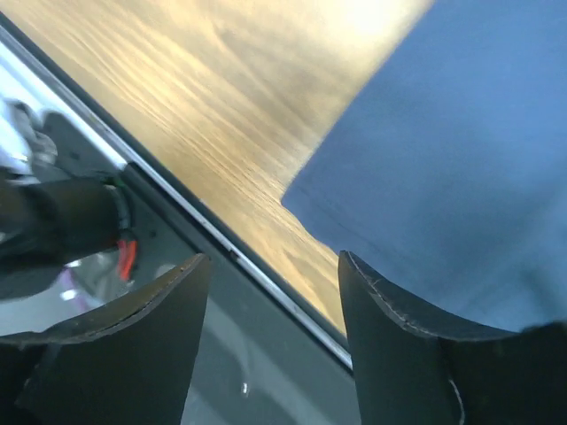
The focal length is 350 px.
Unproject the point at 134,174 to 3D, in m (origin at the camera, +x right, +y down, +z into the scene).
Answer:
(-0.125, -0.033, 0.288)

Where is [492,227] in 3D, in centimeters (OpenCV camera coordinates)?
(11.4, 0.7, 19.2)

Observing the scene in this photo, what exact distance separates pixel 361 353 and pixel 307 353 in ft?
0.536

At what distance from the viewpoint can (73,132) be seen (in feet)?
0.994

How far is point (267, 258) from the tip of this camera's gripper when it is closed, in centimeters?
10.7

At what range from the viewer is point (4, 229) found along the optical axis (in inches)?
7.20

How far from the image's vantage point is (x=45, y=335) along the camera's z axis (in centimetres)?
6.3

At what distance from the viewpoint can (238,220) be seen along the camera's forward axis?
0.258 meters

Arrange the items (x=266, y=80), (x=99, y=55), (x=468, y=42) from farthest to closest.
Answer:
(x=99, y=55), (x=266, y=80), (x=468, y=42)

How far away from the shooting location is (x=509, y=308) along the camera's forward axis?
19.7 centimetres

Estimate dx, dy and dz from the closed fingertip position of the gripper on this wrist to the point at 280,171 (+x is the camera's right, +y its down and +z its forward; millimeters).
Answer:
(2, -49, 87)

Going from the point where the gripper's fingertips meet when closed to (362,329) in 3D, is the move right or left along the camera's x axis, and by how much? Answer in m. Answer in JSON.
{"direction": "right", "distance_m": 0.028}

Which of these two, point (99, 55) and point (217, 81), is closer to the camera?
point (217, 81)

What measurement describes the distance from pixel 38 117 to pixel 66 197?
129 millimetres

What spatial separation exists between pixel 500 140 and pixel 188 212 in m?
0.218

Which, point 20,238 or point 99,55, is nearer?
point 20,238

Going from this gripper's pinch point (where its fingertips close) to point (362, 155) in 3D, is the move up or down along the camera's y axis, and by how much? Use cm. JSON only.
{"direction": "up", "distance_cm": 5.5}

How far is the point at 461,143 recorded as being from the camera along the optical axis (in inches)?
7.47

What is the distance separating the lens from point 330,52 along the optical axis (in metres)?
0.207

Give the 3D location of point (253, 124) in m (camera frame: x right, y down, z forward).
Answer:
(-0.021, -0.061, 0.236)

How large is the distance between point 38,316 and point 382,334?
1.396ft

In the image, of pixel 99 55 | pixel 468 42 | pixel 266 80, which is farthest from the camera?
pixel 99 55

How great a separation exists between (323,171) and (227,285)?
0.396 ft

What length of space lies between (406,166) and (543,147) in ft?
0.220

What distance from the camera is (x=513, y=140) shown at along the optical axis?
180 mm

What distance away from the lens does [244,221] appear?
25.6 centimetres

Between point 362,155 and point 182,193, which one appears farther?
point 182,193
